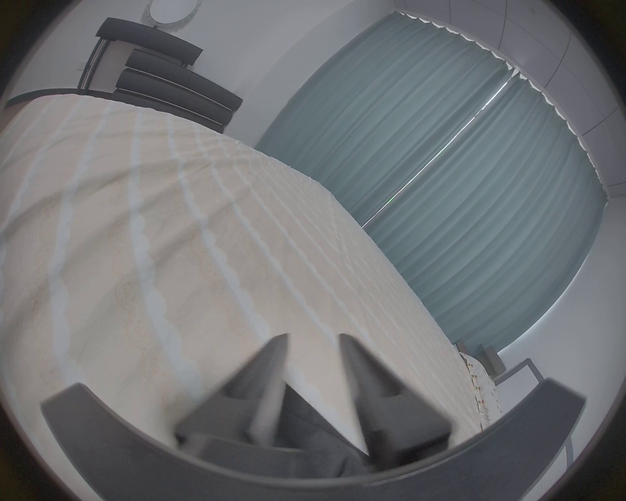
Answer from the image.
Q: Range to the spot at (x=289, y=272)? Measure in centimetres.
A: About 23.9 centimetres from the camera.
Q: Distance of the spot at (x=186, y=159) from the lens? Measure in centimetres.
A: It's 22.8 centimetres away.
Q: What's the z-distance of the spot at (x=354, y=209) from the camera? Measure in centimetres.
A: Around 140.6 centimetres.
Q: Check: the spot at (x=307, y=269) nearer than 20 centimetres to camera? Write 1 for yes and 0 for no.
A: 0
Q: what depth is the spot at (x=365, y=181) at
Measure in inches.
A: The spot at (x=365, y=181) sits about 52.4 inches away.
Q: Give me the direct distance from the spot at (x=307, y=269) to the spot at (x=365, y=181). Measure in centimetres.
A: approx 130.0 centimetres
